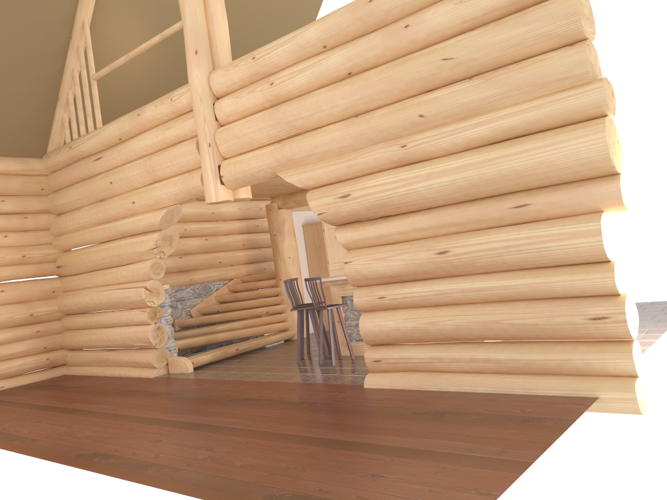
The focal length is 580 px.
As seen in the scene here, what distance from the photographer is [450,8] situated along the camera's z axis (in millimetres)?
5914

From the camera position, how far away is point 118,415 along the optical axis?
7152 millimetres

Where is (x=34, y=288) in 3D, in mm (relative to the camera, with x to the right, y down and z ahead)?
(-5867, 761, 11347)

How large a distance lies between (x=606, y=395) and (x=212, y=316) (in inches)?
323

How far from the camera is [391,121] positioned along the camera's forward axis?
251 inches

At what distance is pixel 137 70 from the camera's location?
1212 cm

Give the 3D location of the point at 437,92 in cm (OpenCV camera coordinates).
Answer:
(109, -165, 605)

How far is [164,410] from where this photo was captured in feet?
23.1

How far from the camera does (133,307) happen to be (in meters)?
10.1

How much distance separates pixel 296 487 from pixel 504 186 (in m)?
3.40

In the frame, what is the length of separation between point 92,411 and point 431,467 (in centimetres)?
529

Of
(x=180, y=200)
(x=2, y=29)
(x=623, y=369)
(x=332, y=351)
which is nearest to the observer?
(x=623, y=369)

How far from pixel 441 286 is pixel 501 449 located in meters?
2.22

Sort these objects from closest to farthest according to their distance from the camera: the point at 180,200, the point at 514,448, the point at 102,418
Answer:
the point at 514,448 < the point at 102,418 < the point at 180,200

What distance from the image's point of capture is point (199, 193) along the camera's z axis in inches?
342

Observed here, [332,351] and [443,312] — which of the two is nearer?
[443,312]

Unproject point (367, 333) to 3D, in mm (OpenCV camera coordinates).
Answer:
(393, 974, 6771)

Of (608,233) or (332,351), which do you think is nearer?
(608,233)

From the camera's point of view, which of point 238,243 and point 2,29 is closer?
point 2,29

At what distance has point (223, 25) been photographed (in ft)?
28.5

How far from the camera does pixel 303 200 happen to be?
11.8 meters

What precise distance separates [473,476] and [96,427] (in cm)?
469

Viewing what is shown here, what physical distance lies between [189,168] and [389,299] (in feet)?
13.4
